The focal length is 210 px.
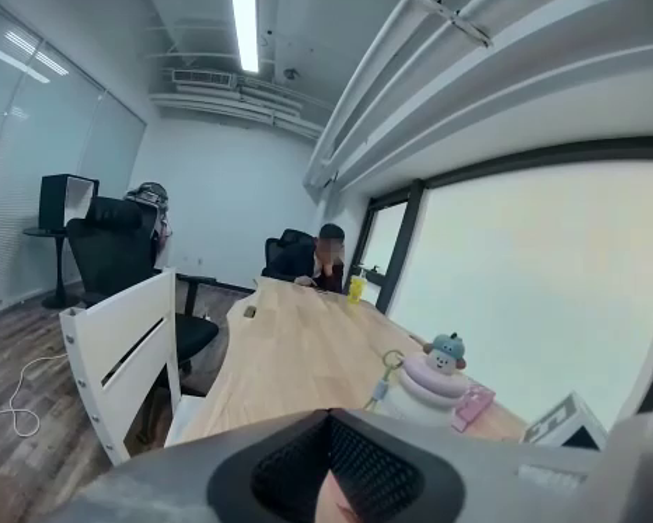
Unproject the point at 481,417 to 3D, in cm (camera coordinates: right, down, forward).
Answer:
(36.1, 33.7, 33.5)

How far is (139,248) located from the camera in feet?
3.375

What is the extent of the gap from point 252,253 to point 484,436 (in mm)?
3514

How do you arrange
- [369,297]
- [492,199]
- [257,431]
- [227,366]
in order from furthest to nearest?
[369,297]
[492,199]
[227,366]
[257,431]

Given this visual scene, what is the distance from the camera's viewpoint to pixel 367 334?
0.728 m

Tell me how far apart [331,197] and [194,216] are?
2199mm

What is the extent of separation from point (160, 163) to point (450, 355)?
4.296 metres

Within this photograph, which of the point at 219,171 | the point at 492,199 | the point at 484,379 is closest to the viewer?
the point at 484,379

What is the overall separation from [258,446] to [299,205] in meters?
3.628

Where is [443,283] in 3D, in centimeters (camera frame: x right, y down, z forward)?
(74.4, 12.4, 124.3)

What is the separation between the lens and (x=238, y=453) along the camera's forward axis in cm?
5.0

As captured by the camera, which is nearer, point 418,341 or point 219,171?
point 418,341

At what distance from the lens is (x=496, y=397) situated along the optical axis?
687 mm

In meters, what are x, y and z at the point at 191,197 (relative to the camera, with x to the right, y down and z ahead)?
(-2.157, -1.112, 3.072)

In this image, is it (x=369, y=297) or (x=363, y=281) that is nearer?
(x=363, y=281)

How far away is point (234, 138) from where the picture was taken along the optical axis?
316.7 centimetres

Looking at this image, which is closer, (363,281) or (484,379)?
(484,379)

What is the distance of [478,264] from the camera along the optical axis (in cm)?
103.7

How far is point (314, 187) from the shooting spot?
3.549m

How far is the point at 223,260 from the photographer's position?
328.4cm

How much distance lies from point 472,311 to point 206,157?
3.961 metres

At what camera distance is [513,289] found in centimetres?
80.1

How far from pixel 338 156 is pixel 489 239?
167.0 cm
